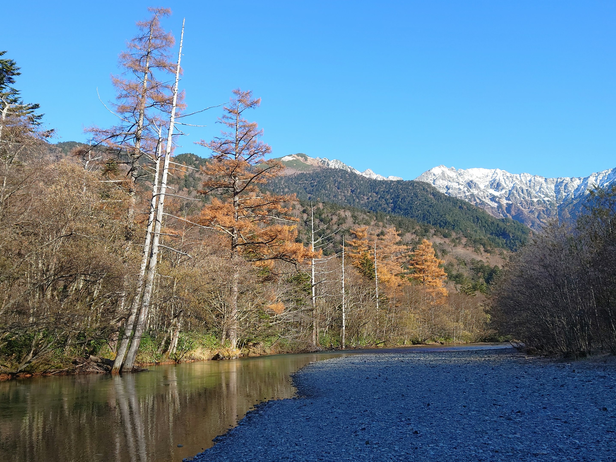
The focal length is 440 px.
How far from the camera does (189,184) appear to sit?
254ft

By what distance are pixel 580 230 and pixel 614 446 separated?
14.7m

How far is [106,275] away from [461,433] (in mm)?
12930

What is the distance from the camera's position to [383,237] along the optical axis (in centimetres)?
6094

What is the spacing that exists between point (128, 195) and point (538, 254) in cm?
1699

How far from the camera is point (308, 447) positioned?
551 centimetres

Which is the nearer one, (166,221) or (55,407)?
(55,407)

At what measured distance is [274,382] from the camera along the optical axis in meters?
13.0

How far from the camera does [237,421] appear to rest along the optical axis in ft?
24.3

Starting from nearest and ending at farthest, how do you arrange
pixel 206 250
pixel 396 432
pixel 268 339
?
pixel 396 432 → pixel 206 250 → pixel 268 339

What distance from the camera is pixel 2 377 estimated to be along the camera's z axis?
12656 mm

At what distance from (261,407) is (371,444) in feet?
12.1

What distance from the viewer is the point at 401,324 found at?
41.5 m

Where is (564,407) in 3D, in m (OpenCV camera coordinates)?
(4.12, 2.83, 7.20)

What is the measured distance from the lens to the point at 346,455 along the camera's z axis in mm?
5129

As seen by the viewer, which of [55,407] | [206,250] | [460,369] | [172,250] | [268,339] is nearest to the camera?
[55,407]

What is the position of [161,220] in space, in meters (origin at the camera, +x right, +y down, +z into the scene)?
(-5.58, -0.41, 16.66)

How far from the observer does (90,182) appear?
1707cm

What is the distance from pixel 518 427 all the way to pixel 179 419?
534 cm

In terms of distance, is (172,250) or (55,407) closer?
(55,407)

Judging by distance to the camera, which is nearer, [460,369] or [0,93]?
[460,369]

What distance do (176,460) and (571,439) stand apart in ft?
15.4

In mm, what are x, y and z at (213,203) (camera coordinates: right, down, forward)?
(-5679, -1669, 26531)
